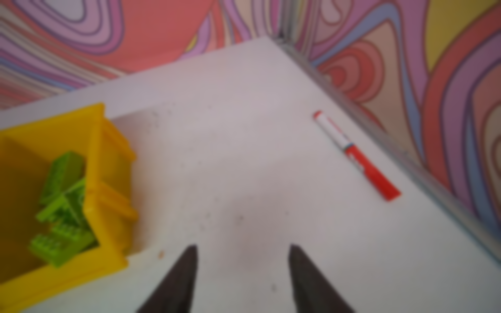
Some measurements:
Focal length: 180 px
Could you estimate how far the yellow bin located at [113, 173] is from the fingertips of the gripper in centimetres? 19.1 centimetres
